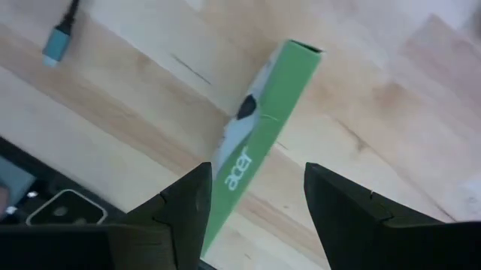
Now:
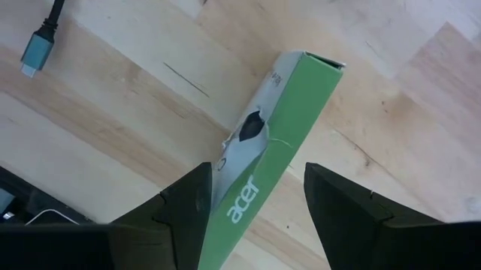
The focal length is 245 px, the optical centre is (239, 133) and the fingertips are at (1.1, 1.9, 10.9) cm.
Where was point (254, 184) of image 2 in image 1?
[248, 154]
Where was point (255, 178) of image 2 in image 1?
[248, 150]
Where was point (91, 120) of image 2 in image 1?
[104, 107]
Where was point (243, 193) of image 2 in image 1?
[238, 163]
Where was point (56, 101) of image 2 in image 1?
[73, 90]
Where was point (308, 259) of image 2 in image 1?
[307, 240]
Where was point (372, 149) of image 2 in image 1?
[364, 133]
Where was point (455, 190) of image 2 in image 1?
[446, 175]
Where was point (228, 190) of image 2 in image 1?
[225, 162]
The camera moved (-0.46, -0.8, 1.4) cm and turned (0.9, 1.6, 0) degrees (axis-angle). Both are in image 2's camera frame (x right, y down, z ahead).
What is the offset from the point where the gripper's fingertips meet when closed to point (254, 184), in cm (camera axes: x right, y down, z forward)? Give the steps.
Match in image 1: (248, 154)
Lens distortion: small
With the camera's turn undone = (248, 154) rotated by (-0.9, -1.6, 0) degrees = (241, 158)
Shift in y = 158 - 184 = -26 px
Pixels from centre = 158 - 133 = 25 px
Depth = (focal length × move down - pixels from centre × move ahead) / shift = (245 × (-0.8) - 25 × 1.4) / (-26) = (-196 - 35) / (-26) = -231 / (-26) = 8.9 cm
Right of the camera = (x - centre x) × depth / focal length = (254 - 239) × 8.9 / 245 = 0.5 cm
Down from the camera = (y - centre y) × depth / focal length = (184 - 133) × 8.9 / 245 = 1.9 cm
From the fingertips = (right, down, depth) - fingertips = (0.5, 1.9, 8.9) - (1.1, 1.9, 10.9) = (-0.6, 0.0, -2.0) cm
Would closing now pinch that exact spot? yes
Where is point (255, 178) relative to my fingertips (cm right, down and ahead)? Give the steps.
Match in image 1: (248, 150)
Lens distortion: small
With the camera's turn undone = (248, 150) rotated by (-0.9, -1.6, 0) degrees = (241, 154)
Shift in y = 154 - 178 = -24 px
Pixels from centre = 154 - 133 = 21 px
Depth = (focal length × move down - pixels from centre × move ahead) / shift = (245 × (-0.8) - 21 × 1.4) / (-24) = (-196 - 29.4) / (-24) = -225.4 / (-24) = 9.4 cm
Right of the camera = (x - centre x) × depth / focal length = (255 - 239) × 9.4 / 245 = 0.6 cm
Down from the camera = (y - centre y) × depth / focal length = (178 - 133) × 9.4 / 245 = 1.7 cm
From the fingertips = (right, down, depth) - fingertips = (0.6, 1.7, 9.4) - (1.1, 1.9, 10.9) = (-0.5, -0.2, -1.5) cm
Would closing now pinch that exact spot? yes
